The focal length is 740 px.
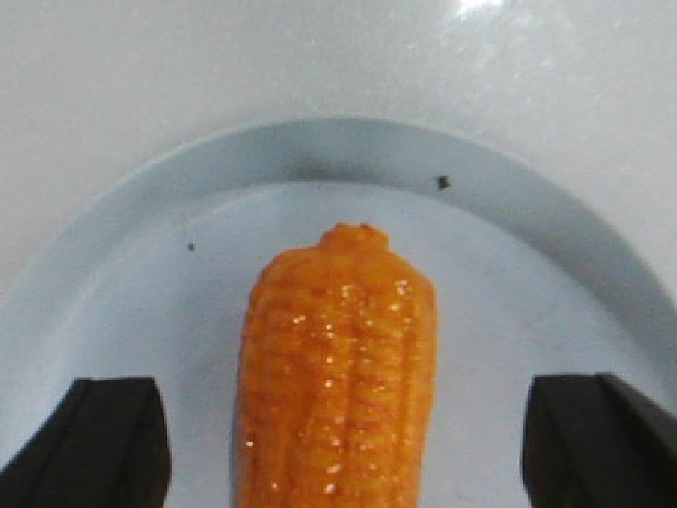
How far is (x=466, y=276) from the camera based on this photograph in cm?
20.0

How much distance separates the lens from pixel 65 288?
0.20 metres

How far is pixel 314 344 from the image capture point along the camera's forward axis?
15.5cm

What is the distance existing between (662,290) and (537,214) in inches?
1.40

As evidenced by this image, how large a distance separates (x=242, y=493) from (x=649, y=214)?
128 millimetres

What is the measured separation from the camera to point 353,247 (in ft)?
0.56

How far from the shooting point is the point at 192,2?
8.28 inches

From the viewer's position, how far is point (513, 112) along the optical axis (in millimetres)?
206

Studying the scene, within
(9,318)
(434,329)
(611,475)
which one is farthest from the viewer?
(9,318)

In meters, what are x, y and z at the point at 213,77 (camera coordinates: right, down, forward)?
(-0.035, -0.050, 0.208)

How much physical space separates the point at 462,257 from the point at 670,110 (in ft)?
0.23

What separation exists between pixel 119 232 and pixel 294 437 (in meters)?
0.08

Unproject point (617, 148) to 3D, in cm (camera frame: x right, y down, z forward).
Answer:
(7.6, -2.9, 20.4)

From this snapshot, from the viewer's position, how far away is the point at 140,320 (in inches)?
7.81

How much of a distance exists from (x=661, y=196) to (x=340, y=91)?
0.09 meters

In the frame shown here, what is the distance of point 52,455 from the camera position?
0.09m

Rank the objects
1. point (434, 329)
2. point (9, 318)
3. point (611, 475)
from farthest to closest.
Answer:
point (9, 318), point (434, 329), point (611, 475)

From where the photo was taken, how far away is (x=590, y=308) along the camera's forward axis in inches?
7.79

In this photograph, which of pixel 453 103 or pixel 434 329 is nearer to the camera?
pixel 434 329

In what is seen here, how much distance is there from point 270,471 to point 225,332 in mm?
50

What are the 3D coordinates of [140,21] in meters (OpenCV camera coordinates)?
(-0.056, -0.066, 0.210)

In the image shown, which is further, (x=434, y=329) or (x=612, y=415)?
(x=434, y=329)

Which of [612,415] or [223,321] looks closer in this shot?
[612,415]
